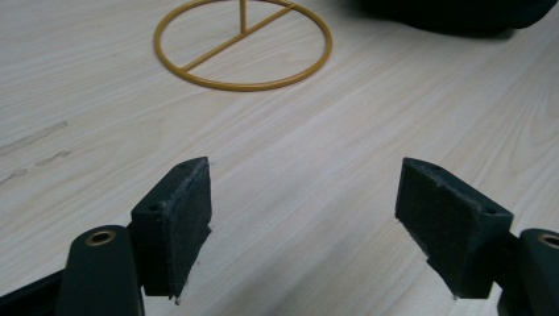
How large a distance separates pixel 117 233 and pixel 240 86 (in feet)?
0.561

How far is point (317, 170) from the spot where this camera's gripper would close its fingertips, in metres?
0.068

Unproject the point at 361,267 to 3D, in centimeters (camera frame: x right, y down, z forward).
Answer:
(4.2, 5.6, 14.5)

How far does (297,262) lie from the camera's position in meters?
0.145

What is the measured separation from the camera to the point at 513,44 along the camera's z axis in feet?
0.947

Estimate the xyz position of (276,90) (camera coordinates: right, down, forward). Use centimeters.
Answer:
(-0.3, -5.4, 22.5)

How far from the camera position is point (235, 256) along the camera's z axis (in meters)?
0.145

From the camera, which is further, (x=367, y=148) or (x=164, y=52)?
(x=164, y=52)

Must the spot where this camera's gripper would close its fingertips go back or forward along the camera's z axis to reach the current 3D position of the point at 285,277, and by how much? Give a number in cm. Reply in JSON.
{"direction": "forward", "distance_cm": 2.7}

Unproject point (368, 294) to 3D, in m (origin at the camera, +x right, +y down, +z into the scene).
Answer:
(0.043, 0.066, 0.137)

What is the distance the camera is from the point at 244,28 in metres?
0.262

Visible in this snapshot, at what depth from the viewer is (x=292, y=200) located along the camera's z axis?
0.166 metres

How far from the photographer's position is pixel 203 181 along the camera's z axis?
9.3cm

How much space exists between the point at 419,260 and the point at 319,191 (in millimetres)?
63

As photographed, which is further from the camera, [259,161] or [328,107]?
[328,107]

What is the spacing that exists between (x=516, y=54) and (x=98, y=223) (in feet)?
1.235

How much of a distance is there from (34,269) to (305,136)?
16.3 centimetres

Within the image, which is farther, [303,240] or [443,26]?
[443,26]

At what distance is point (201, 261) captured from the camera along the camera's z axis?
142mm

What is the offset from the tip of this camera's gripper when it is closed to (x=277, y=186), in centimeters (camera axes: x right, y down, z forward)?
(-1.1, 0.9, 5.8)

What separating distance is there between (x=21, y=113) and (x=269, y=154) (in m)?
0.174

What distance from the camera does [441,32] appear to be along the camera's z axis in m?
0.295

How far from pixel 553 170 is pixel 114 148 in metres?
0.290

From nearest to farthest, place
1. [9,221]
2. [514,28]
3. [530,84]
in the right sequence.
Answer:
[9,221], [530,84], [514,28]

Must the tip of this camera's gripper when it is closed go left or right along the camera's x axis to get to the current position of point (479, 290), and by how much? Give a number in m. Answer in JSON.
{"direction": "right", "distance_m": 0.041}

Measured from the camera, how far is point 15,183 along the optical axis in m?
0.163

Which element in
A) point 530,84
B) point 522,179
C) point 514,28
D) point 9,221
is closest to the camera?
point 9,221
